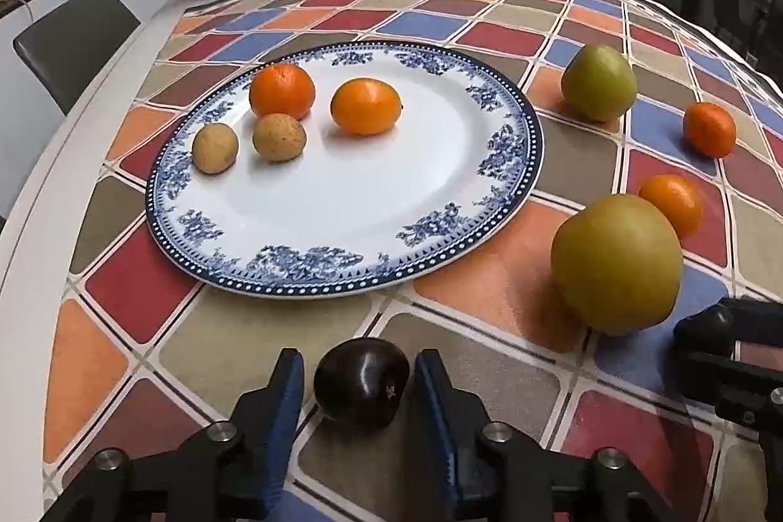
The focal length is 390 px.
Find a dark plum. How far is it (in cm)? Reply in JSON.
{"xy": [362, 380], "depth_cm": 10.5}
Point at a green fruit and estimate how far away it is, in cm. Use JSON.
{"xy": [598, 83], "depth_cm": 16.8}
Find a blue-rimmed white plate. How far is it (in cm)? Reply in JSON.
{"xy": [414, 237], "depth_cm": 14.8}
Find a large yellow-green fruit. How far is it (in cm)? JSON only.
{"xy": [616, 264], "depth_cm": 9.7}
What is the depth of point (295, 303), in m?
0.15
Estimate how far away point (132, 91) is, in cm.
32.6
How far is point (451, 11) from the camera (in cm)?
32.6
